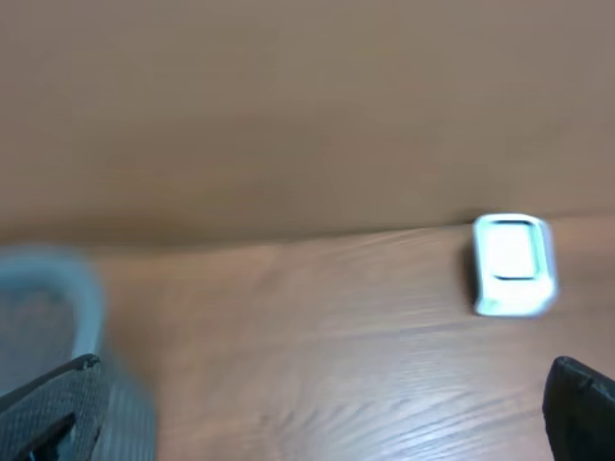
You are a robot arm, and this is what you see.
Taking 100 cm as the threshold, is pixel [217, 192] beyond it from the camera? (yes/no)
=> no
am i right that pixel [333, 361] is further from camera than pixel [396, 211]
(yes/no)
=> no
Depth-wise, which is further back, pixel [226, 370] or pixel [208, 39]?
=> Pixel [226, 370] is further away.
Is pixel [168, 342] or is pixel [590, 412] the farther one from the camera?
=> Pixel [168, 342] is farther.
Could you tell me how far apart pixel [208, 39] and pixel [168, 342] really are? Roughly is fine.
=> Around 40 cm.
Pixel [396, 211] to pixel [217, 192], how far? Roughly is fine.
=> About 27 cm apart.
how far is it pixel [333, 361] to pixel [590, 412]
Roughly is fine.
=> Around 51 cm.
